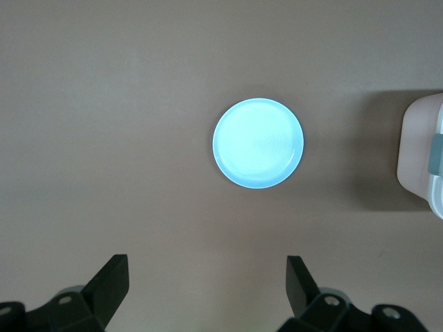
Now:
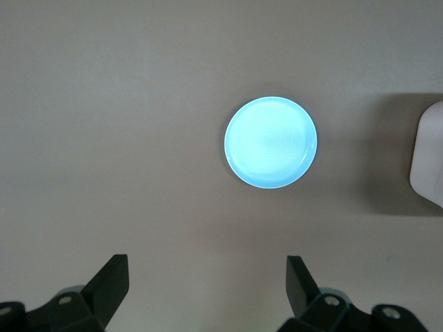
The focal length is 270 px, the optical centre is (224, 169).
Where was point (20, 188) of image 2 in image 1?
[15, 196]
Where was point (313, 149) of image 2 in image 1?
[299, 148]
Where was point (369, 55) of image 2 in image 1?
[351, 54]
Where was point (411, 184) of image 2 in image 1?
[399, 180]
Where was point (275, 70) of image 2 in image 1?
[260, 72]
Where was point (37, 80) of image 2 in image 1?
[28, 89]
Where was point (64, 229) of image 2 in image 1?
[59, 234]
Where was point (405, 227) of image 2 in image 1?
[396, 223]
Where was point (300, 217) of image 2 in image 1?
[291, 217]
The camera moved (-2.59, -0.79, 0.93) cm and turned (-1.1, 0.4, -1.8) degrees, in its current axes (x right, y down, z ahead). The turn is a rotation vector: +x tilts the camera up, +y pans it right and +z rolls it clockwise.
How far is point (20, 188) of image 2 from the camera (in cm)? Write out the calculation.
In image 1: (15, 196)
Lens distortion: small
Corrected for the turn = (15, 196) rotated by (1.1, -0.4, 1.8) degrees = (12, 184)
Disparity in x = 12 - 20 = -8 px, too small to triangulate
Depth: about 59.6 cm
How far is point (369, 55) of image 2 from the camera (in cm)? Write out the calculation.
In image 1: (351, 54)
Lens distortion: small
Corrected for the turn = (351, 54) rotated by (1.1, -0.4, 1.8) degrees = (353, 52)
Disparity in x = 353 - 369 = -16 px
Pixels from centre = 353 - 224 = 129 px
Depth = (focal length * move right - pixels from centre * move ahead) / disparity = (270 * (-2.59) - 129 * 0.93) / (-16) = (-699.3 - 119.97) / (-16) = -819.27 / (-16) = 51.2 cm
